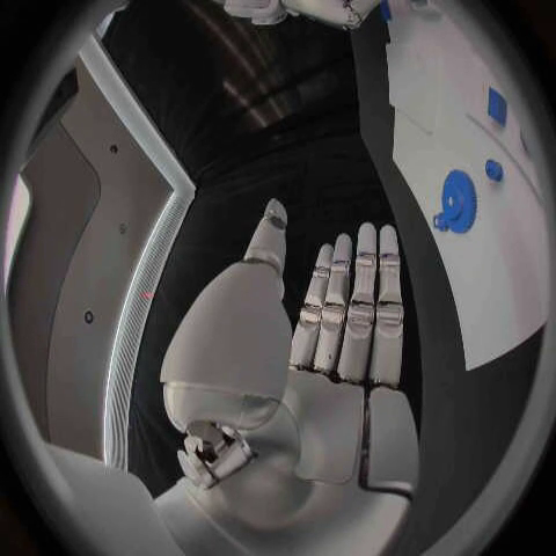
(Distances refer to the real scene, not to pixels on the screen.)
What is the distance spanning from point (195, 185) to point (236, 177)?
87.1 cm

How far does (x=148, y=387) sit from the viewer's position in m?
1.04

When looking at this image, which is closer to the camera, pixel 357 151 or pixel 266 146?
pixel 357 151

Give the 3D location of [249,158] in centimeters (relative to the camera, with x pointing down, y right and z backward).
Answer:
(-86.6, -26.9, -123.9)

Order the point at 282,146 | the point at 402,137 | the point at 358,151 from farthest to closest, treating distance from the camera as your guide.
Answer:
the point at 282,146 → the point at 358,151 → the point at 402,137

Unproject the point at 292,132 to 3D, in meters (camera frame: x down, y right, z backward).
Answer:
(-0.872, 0.094, -0.978)

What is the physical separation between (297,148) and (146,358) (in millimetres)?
2069

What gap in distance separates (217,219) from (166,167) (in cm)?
120.0

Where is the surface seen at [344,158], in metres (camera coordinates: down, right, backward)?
(-0.581, 0.388, -0.792)

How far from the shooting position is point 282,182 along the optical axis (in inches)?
38.12

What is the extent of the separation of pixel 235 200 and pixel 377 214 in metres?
0.99

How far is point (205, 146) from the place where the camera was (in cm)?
126.9

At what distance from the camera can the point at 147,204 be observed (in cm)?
136.3

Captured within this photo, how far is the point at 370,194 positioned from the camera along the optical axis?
0.66 metres

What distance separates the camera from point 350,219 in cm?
67.9

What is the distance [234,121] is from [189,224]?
932 millimetres

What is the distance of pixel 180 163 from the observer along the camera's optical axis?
157.7cm

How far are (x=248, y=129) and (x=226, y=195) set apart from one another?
48.9 cm

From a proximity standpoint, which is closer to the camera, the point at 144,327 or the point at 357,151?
the point at 357,151

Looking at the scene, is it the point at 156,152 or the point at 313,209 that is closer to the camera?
the point at 313,209

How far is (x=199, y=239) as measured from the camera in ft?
4.11

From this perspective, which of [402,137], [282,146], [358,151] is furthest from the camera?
[282,146]

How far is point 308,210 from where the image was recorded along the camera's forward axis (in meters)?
0.80
